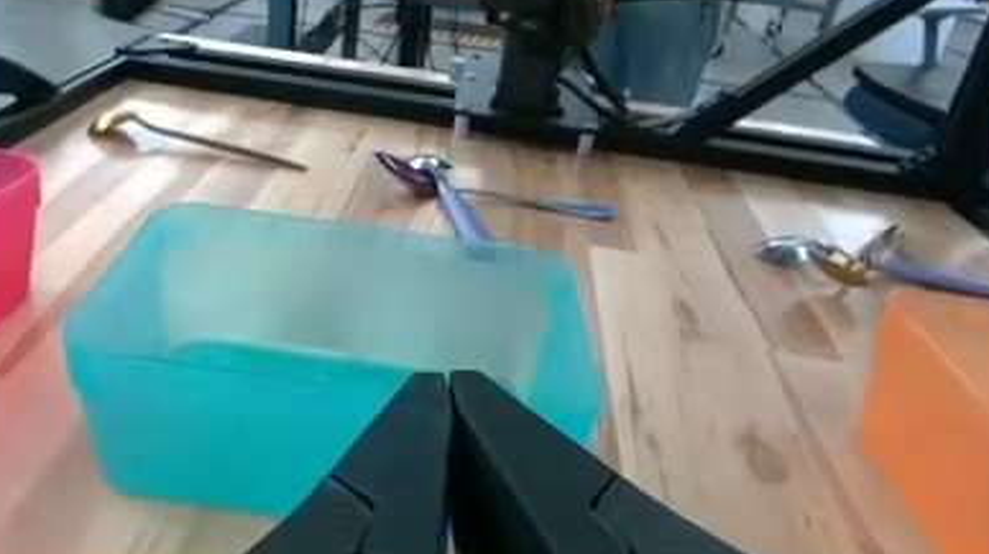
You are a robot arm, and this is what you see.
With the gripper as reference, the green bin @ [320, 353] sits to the left.
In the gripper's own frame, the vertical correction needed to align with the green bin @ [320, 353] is 0.126m down.
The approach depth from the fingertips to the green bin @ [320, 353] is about 0.277m.
